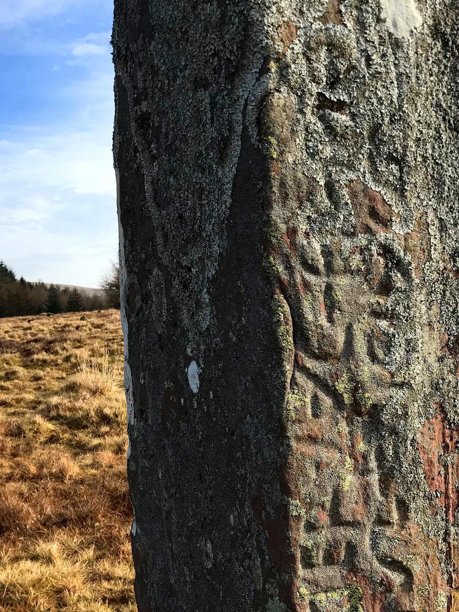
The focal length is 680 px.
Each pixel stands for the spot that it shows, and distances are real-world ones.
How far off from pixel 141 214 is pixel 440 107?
34.8 inches

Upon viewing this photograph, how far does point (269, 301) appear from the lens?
1.48m

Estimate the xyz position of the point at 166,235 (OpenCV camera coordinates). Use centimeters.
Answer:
(-17, -19, 189)

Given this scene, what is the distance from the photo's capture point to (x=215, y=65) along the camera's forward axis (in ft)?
5.31

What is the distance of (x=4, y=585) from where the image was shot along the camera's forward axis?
4537 millimetres

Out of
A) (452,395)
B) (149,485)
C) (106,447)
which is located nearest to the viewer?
(452,395)

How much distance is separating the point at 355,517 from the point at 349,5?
1.18 meters

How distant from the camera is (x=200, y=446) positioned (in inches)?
68.7

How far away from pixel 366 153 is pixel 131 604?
370 centimetres

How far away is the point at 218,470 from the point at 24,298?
146ft

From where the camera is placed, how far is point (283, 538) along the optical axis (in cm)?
147

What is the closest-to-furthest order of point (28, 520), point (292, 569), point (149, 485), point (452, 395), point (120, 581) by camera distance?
1. point (292, 569)
2. point (452, 395)
3. point (149, 485)
4. point (120, 581)
5. point (28, 520)

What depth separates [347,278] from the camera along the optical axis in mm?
1547

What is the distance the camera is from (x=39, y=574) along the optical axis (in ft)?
15.2

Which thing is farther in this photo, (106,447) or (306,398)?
(106,447)

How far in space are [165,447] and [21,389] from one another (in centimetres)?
938

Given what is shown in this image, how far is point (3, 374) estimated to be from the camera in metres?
11.8

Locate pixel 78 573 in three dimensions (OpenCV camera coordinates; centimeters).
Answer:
(-104, 185, 469)

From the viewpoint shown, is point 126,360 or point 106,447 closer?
point 126,360

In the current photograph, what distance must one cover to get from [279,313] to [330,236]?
0.71ft

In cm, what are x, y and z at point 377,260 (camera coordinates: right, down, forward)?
(35, -11, 159)

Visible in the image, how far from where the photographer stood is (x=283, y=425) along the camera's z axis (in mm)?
1462
